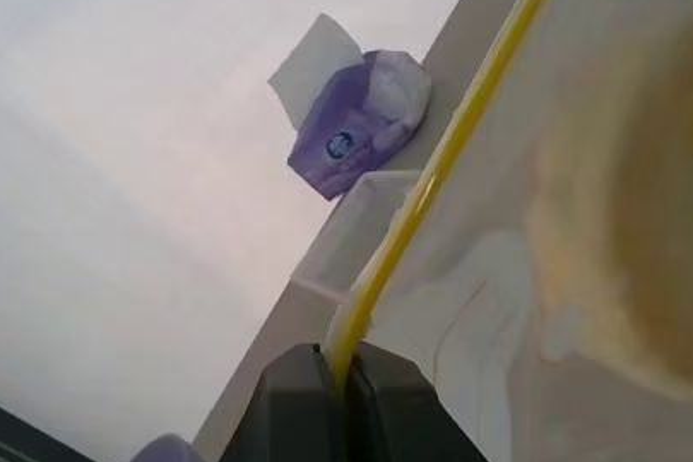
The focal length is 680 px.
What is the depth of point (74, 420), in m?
0.83
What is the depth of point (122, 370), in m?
0.84
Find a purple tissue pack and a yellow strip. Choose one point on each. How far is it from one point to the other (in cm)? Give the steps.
Purple tissue pack: at (367, 112), depth ≈ 60.4 cm
Yellow strip: at (353, 317), depth ≈ 9.5 cm
Difference in the image plane ≈ 19.1 cm
Depth difference = 60.4 − 9.5 = 50.9 cm
Distance = √(difference in the image plane² + depth difference²) = √(19.1² + 50.9²) = 54.4 cm
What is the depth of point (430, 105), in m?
0.61
